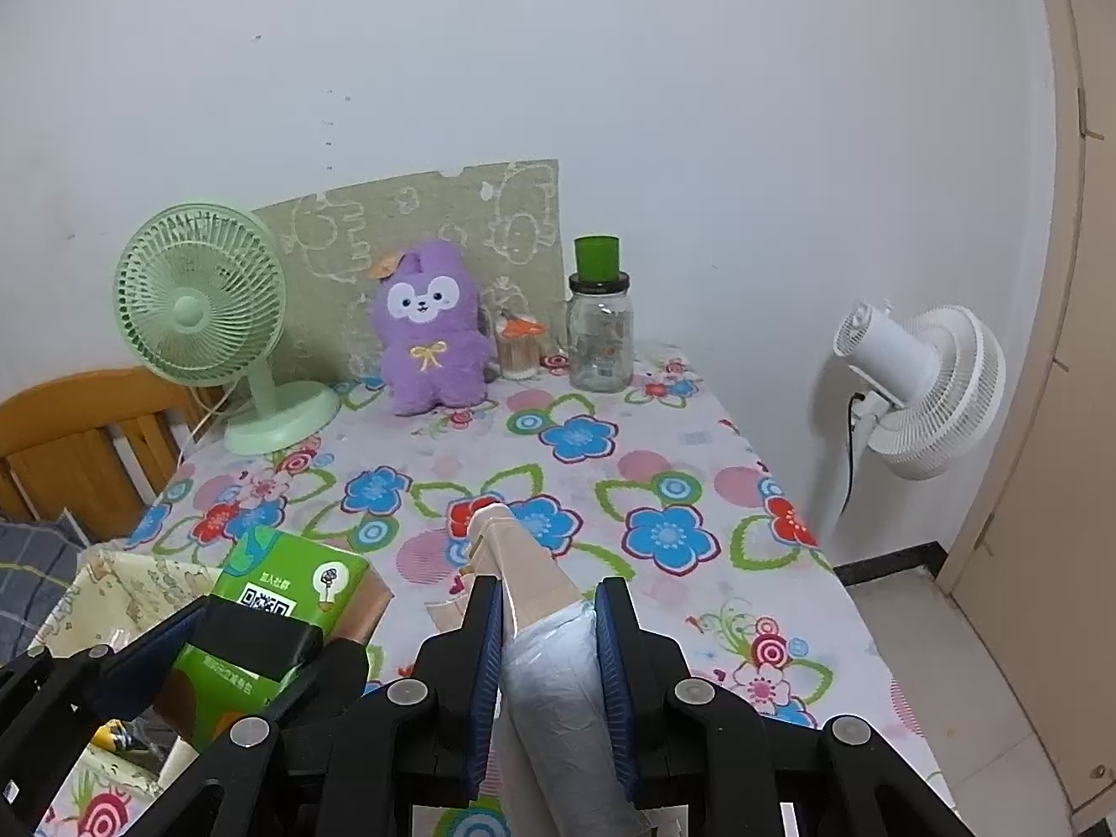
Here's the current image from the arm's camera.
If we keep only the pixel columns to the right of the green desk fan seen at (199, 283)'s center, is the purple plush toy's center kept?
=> yes
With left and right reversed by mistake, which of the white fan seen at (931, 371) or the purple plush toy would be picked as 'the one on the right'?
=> the purple plush toy
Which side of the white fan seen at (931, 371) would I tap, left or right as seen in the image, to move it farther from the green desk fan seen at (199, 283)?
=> left
